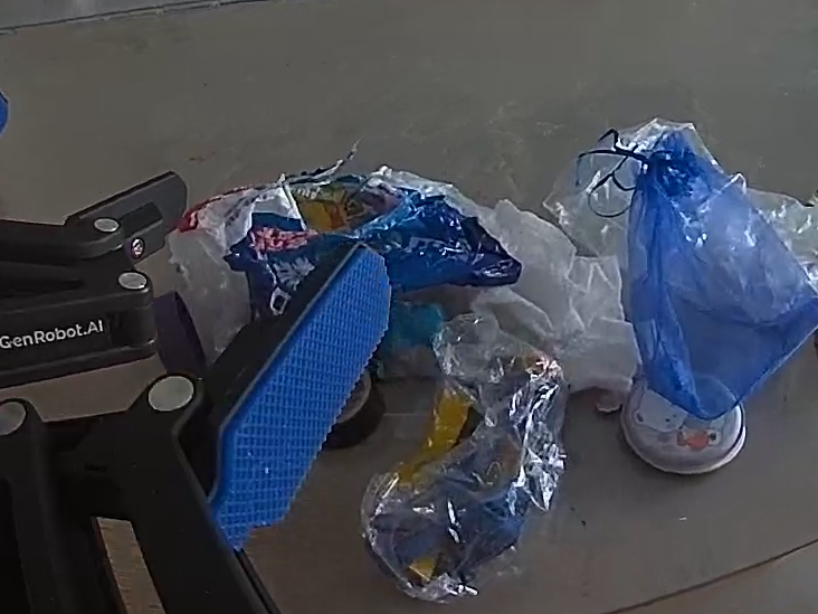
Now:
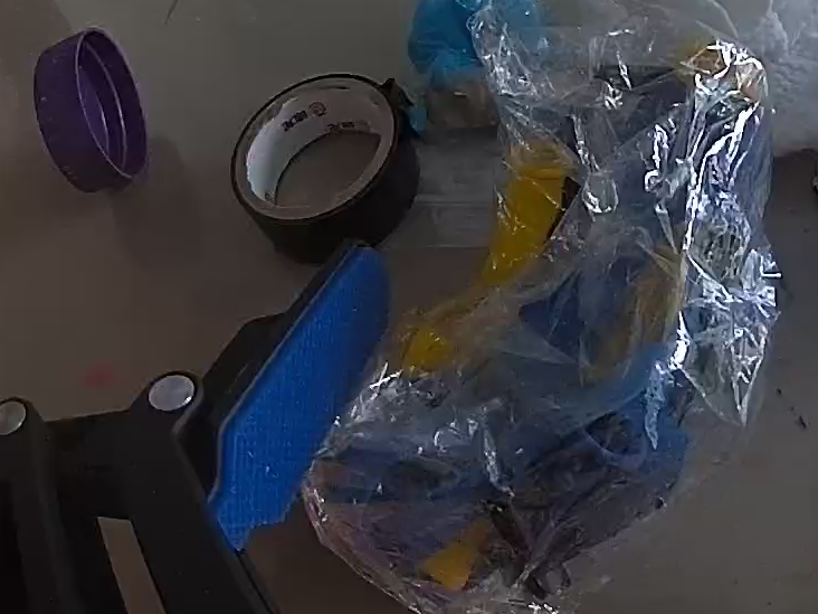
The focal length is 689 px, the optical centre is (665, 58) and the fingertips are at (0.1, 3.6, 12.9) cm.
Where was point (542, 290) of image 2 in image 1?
[460, 457]
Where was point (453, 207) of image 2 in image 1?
[403, 418]
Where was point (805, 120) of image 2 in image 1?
[586, 374]
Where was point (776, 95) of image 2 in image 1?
[573, 364]
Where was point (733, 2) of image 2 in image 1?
[550, 307]
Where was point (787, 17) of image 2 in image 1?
[583, 310]
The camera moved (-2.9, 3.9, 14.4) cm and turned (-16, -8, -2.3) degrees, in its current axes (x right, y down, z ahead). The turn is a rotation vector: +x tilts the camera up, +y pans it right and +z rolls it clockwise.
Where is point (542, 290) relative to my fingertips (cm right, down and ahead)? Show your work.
In image 1: (460, 457)
Lens distortion: too large to triangulate
Depth ≈ 10.0 cm
Right of the camera ≈ -1.9 cm
Down from the camera ≈ 3.6 cm
Offset = (right, down, depth) − fingertips = (-1.9, 3.6, 10.0) − (0.1, 3.6, 12.9) = (-2.0, 0.0, -2.9) cm
If I closed now, would that point be between the fingertips? maybe
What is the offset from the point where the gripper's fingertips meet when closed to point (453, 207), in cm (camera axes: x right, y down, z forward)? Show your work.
In image 1: (403, 418)
Lens distortion: too large to triangulate
Depth ≈ 14.8 cm
Right of the camera ≈ -4.8 cm
Down from the camera ≈ 3.4 cm
Offset = (right, down, depth) − fingertips = (-4.8, 3.4, 14.8) − (0.1, 3.6, 12.9) = (-4.9, -0.2, 1.9) cm
If I closed now, would that point be between the fingertips? no
